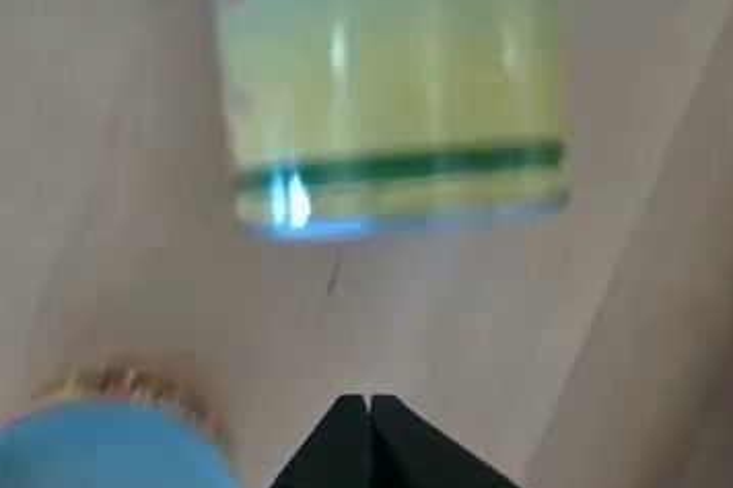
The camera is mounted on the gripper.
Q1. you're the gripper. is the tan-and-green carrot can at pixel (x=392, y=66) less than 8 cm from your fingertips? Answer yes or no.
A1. Yes

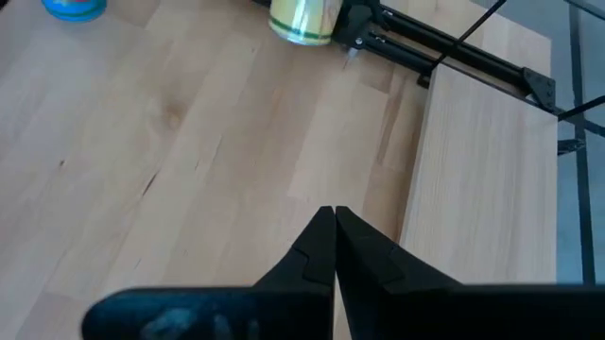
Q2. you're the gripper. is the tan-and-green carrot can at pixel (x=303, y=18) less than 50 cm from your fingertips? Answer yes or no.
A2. Yes

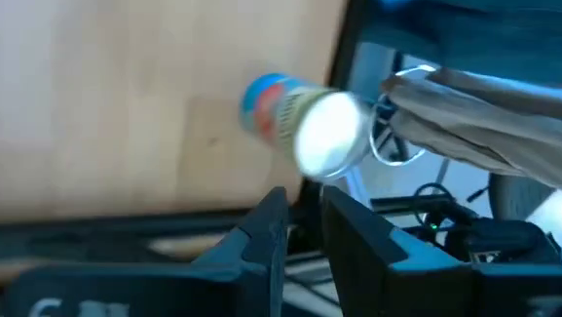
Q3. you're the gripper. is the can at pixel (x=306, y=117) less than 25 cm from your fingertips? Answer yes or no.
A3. Yes

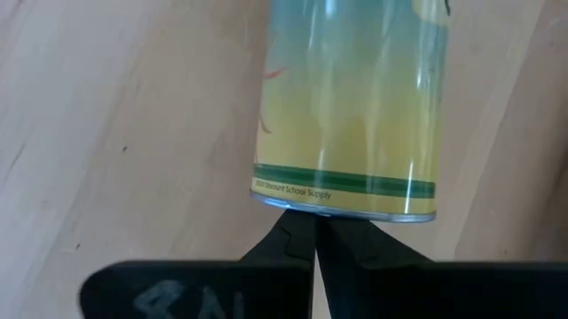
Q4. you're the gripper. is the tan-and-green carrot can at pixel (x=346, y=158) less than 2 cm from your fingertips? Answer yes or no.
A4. No

